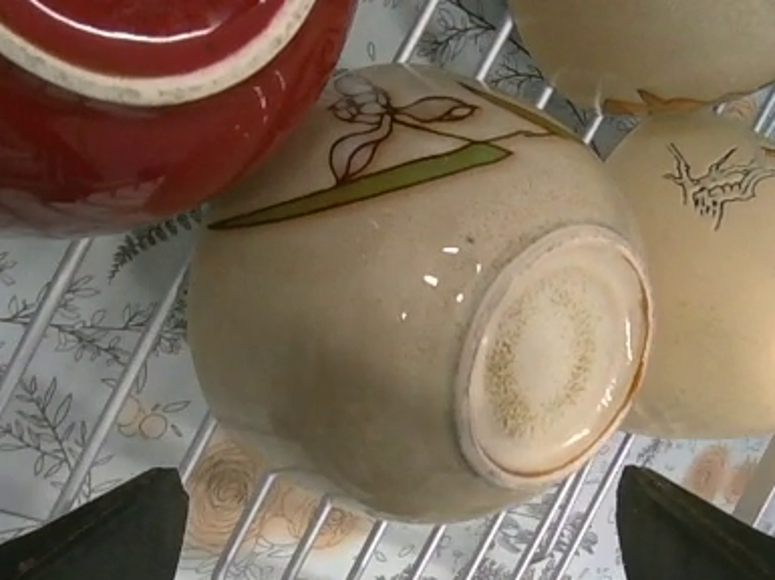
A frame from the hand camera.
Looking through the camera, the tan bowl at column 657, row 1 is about 7 inches away.
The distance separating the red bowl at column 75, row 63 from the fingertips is 3 inches.
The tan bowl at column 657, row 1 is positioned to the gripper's right.
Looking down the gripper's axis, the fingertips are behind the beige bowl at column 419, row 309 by 1 inch.
